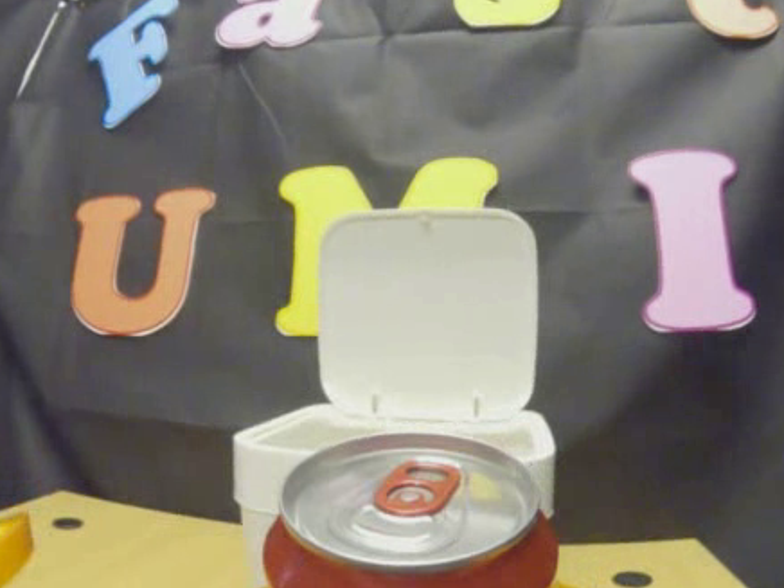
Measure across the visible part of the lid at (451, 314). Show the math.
Real size ≈ 19.5 cm
Edges: (319, 314), (536, 314)
Size in pixels = 536 - 319 = 217 px
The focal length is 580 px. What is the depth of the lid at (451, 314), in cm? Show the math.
Depth = focal length · real size / size in pixels = 580 · 19.5 / 217 = 52.1 cm
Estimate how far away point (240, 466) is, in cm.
34.2
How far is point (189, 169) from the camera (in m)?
0.95
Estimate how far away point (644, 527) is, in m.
0.80
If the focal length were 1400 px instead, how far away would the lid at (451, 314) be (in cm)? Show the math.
Depth = focal length · real size / size in pixels = 1400 · 19.5 / 217 = 125.8 cm
